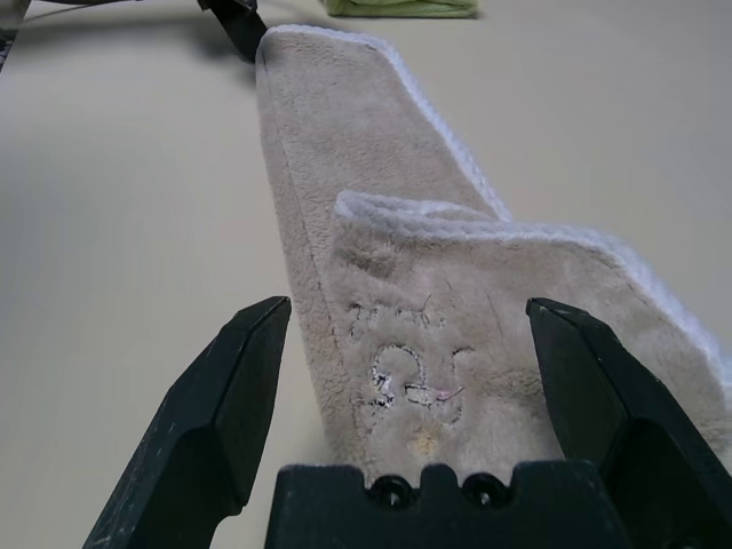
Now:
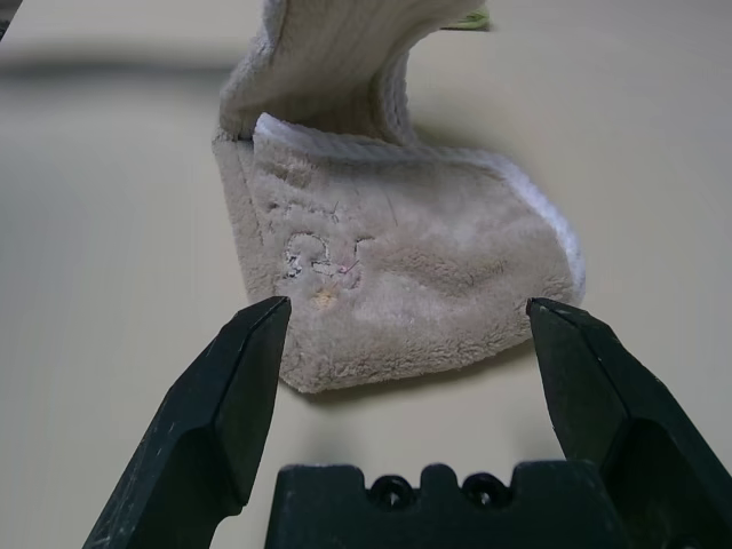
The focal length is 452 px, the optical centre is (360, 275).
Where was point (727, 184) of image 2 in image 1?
[707, 156]
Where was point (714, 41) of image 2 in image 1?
[696, 24]
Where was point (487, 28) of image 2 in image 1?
[476, 16]
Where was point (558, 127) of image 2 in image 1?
[546, 107]
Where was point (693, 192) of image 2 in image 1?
[674, 164]
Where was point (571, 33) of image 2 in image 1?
[558, 20]
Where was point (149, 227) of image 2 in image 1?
[169, 205]
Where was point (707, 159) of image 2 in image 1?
[688, 133]
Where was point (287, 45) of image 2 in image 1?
moved
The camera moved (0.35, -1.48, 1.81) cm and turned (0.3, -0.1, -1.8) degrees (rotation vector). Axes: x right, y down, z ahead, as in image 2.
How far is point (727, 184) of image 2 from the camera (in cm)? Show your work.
Same point in image 1: (707, 156)
Lens distortion: small
With the camera's turn undone = (707, 156) rotated by (-0.3, 0.1, 1.8) degrees = (711, 169)
Parallax in x = 711 - 727 = -16 px
Pixels from centre = 711 - 360 = 351 px
Depth = (focal length * move right - pixels from centre * move ahead) / parallax = (452 * 0.35 - 351 * 1.81) / (-16) = (158.2 - 635.31) / (-16) = -477.11 / (-16) = 29.8 cm
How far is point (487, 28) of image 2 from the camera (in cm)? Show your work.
Same point in image 1: (476, 16)
Lens distortion: small
With the camera's turn undone = (476, 16) rotated by (-0.3, 0.1, 1.8) degrees = (485, 23)
Parallax in y = 23 - 28 = -5 px, too small to triangulate
Depth by eye ≈ 47.2 cm
